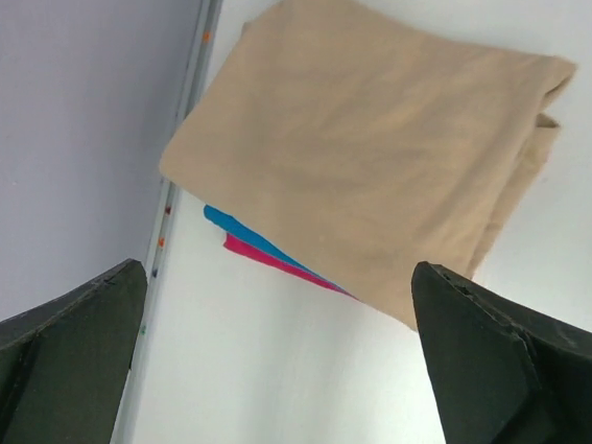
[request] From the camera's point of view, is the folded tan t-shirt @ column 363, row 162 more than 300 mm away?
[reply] yes
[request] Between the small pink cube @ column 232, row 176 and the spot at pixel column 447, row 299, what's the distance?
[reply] No small pink cube in view, so I can't say.
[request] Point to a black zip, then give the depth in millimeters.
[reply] This image doesn't seem to have a black zip in it.
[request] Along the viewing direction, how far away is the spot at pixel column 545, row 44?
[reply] Roughly 390 mm from the viewpoint.
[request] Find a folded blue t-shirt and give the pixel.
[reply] column 254, row 237
